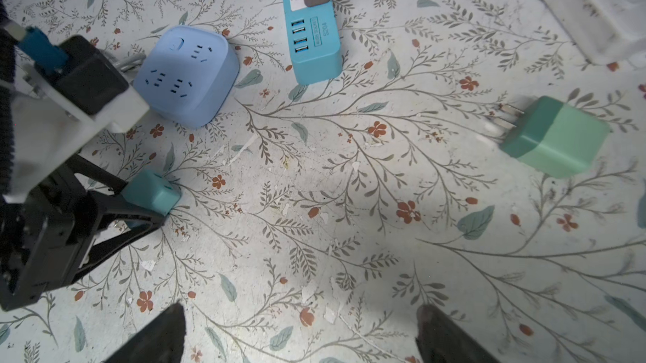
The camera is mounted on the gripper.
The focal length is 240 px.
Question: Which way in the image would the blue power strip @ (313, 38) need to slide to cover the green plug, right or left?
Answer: right

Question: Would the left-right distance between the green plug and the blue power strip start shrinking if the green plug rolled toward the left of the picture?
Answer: yes

